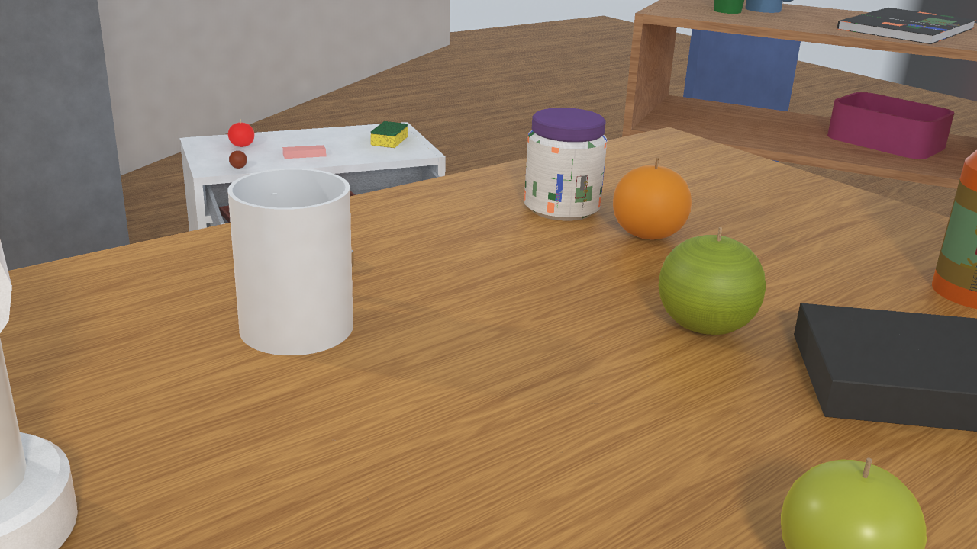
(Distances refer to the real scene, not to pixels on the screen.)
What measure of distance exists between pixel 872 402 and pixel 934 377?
0.151 feet

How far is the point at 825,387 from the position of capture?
0.62 metres

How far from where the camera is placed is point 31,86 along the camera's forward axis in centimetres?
222.3

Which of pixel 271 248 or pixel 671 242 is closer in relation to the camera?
pixel 271 248

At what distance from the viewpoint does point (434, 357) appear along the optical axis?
0.67 metres

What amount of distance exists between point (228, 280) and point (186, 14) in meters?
3.07

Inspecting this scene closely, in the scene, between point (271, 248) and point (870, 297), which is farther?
point (870, 297)

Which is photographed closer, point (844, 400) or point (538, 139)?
point (844, 400)

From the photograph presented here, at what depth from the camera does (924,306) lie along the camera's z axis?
77.2 centimetres

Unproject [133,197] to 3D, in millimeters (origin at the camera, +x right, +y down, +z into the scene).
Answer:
(-1206, -261, 3187)

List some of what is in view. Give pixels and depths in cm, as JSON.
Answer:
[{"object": "jar", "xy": [565, 163], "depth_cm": 88.1}]

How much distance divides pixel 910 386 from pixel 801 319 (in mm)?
111

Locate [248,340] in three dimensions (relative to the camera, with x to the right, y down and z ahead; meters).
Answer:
(-0.171, 0.047, 0.667)

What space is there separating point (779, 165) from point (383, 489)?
73.8 cm

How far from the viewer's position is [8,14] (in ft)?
7.01

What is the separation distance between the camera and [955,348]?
648 mm

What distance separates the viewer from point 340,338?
0.68 metres

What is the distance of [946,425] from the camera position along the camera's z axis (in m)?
0.61
